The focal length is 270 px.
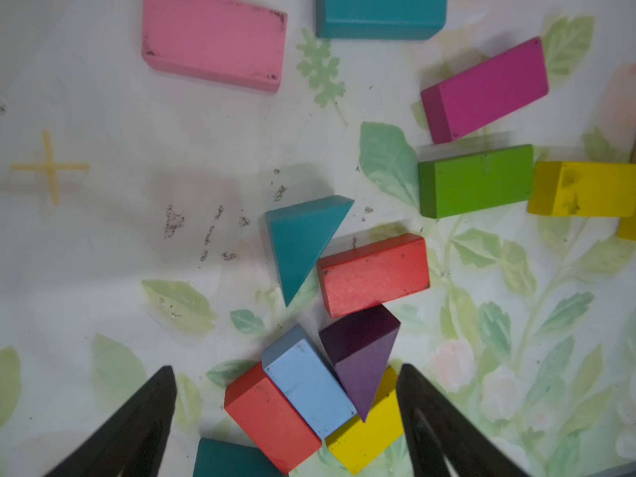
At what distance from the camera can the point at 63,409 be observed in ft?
0.451

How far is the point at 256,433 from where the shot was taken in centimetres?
15.4

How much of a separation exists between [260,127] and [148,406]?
0.118m

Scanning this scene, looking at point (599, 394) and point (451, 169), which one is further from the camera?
point (599, 394)

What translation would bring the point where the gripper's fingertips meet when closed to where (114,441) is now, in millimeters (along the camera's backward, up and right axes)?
(36, 2, -38)

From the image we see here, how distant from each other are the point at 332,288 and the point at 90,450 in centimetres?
11.0

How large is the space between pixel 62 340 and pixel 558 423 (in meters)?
0.347

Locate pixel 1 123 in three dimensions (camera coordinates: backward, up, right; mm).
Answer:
(-106, 50, -145)

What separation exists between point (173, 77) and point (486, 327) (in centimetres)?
23.6

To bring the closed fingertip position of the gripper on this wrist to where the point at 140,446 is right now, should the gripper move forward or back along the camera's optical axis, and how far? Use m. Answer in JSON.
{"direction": "back", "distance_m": 0.026}

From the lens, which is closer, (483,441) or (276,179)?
(483,441)

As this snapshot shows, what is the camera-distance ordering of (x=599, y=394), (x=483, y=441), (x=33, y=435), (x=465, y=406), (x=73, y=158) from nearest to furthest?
(x=483, y=441) < (x=73, y=158) < (x=33, y=435) < (x=465, y=406) < (x=599, y=394)

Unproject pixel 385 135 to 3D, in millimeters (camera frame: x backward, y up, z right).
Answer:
(-153, 54, 36)

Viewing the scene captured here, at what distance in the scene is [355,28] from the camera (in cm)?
12.7

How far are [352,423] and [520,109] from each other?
0.204 metres

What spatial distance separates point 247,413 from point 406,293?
0.110 metres

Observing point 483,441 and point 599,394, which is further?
point 599,394

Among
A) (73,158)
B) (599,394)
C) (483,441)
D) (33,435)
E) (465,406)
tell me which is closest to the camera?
(483,441)

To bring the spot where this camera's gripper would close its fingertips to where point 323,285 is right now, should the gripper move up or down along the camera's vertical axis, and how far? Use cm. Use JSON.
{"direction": "up", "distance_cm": 2.4}

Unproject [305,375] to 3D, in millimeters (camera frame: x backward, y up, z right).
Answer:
(-154, -73, -8)

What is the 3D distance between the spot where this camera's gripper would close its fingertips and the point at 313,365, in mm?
62

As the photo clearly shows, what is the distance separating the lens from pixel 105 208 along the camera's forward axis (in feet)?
0.405

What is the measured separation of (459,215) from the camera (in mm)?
174

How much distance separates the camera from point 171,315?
0.142m

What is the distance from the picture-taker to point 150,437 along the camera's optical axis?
7.8 centimetres

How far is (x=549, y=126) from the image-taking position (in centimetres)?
17.7

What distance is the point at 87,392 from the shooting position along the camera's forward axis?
139 millimetres
